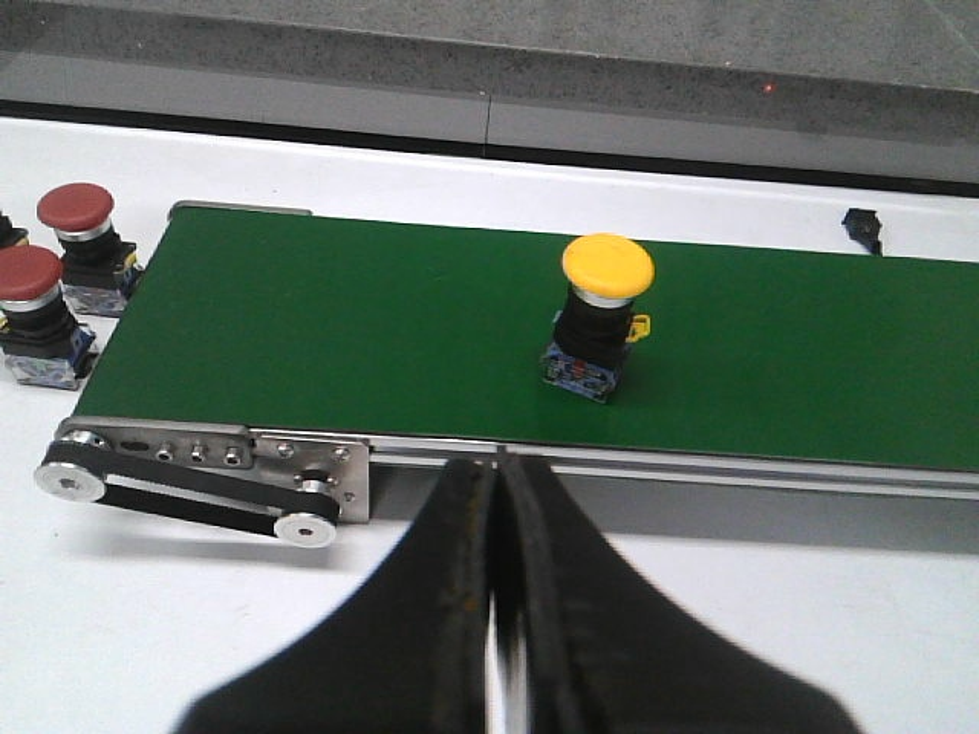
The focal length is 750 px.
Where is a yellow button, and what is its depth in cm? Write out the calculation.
Pixel: (606, 266)
Endpoints: (563, 265), (653, 265)
Span in pixels = 653 - 563 = 90 px
Physical span: about 3.8 cm
Distance = focal length * physical span / span in pixels = 750 * 3.8 / 90 = 31.7 cm
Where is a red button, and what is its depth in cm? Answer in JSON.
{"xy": [72, 207], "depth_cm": 40.6}
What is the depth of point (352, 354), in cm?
35.9
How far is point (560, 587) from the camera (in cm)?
7.8
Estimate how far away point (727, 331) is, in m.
0.390
